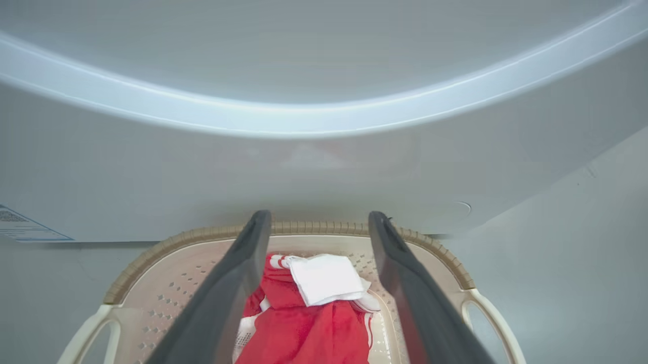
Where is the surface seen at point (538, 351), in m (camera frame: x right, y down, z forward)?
(0.273, 0.221, 0.302)

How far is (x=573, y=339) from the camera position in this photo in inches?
12.47

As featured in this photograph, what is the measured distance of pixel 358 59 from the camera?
13.3 cm

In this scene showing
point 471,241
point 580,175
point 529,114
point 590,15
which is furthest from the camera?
point 580,175

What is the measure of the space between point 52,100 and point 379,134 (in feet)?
0.568

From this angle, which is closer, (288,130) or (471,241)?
(288,130)

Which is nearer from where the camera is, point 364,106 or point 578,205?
point 364,106

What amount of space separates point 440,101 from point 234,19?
4.63 inches

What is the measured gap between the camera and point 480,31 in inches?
4.80

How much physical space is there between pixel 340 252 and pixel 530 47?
7.29 inches

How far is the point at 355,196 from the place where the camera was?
0.226 metres

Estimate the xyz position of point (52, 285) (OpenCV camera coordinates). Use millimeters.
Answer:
(-299, 118, 255)

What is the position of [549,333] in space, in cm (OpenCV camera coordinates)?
(30.1, 20.9, 31.7)

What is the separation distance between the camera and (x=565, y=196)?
1.549 feet

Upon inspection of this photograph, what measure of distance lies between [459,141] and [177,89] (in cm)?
17.9

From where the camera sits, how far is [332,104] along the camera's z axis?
0.152 metres

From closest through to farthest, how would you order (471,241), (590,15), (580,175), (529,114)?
(590,15) → (529,114) → (471,241) → (580,175)

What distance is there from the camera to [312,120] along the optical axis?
15.2 centimetres

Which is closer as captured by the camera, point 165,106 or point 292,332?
point 165,106

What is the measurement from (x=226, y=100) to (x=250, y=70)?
0.024 metres

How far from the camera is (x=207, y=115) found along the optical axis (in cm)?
14.0

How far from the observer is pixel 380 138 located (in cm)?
16.1

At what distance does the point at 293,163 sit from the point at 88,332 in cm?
16.4
